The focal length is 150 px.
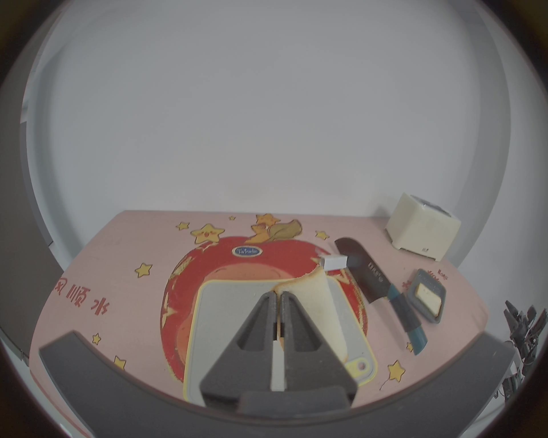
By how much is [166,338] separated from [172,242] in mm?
221

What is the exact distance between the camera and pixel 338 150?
419mm

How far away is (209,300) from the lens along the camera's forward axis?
0.698 feet

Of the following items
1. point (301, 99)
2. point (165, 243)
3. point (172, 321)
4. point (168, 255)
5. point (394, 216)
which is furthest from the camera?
point (394, 216)

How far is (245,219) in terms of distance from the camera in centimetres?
44.1

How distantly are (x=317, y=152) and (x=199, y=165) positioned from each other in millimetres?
340

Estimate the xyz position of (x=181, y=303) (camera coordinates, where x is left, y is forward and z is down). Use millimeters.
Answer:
(153, 198, 136)

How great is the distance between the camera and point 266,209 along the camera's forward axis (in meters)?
0.48

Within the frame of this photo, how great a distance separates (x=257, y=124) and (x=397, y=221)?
20.74 inches

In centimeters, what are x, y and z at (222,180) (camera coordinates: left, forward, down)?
(15.5, 41.2, -11.2)

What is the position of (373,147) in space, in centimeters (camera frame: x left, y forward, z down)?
(-33.2, 42.5, -24.7)

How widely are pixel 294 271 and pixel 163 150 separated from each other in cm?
46.5

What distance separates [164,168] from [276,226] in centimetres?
37.3

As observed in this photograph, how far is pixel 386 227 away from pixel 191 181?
26.98 inches

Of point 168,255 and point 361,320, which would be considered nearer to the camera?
point 361,320

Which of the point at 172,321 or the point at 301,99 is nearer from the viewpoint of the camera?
the point at 172,321

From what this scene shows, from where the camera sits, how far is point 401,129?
39.7 cm

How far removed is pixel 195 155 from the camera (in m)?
0.36

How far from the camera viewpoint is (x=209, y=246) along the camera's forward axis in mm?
322

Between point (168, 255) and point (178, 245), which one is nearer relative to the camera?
point (168, 255)

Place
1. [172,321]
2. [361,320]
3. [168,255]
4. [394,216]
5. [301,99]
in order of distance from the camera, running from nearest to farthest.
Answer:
[172,321] → [361,320] → [168,255] → [301,99] → [394,216]

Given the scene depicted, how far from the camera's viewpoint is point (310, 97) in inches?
12.96

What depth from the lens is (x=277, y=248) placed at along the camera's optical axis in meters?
0.35
